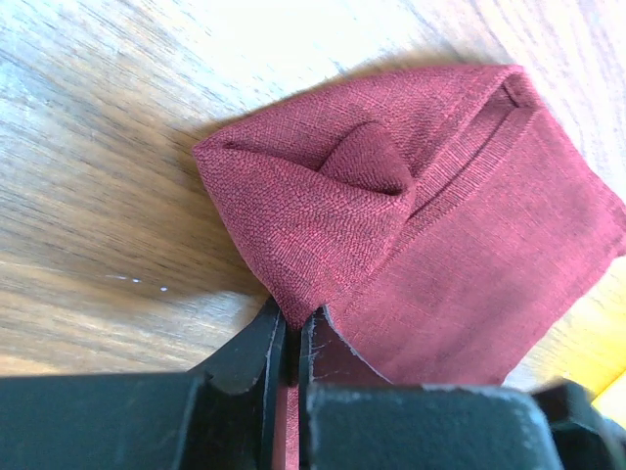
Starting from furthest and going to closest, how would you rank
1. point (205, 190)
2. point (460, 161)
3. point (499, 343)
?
1. point (499, 343)
2. point (460, 161)
3. point (205, 190)

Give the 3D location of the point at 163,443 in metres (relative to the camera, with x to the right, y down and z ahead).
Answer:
(-0.012, 0.016, 0.030)

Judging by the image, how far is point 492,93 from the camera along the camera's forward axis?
13.8 centimetres

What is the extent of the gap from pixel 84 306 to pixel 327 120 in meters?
0.10

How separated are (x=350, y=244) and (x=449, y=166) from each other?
5.8cm

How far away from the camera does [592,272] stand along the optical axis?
24.8 centimetres

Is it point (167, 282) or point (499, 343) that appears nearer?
point (167, 282)

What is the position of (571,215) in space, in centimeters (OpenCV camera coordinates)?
(13.7, -1.2, 20.5)

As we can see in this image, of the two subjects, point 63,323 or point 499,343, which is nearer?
point 63,323

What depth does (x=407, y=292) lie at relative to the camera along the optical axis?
0.598ft

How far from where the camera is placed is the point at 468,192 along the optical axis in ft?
0.53

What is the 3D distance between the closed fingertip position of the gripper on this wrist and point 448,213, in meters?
0.07

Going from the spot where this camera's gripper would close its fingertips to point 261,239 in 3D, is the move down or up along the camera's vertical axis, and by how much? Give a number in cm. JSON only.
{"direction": "up", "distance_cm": 2.4}

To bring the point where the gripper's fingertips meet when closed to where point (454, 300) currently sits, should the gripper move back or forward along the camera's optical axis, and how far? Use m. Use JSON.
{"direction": "forward", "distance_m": 0.054}

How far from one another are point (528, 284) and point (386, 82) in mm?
162

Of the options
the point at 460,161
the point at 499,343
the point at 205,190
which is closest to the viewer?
the point at 205,190

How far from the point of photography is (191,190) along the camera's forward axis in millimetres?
124

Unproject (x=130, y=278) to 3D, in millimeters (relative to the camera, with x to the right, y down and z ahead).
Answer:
(-65, 14, 131)

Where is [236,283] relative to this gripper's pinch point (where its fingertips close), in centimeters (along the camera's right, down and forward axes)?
(-2.4, -0.7, 0.0)

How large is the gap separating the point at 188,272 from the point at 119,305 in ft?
0.09

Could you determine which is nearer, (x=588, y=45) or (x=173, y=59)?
(x=173, y=59)

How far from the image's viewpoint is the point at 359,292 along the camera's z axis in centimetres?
16.8

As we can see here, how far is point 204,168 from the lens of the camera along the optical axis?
0.11 meters

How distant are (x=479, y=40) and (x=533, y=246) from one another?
11.7cm

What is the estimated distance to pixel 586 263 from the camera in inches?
9.39

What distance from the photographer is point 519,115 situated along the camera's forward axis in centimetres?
15.5

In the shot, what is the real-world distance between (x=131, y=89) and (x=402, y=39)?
8.6 cm
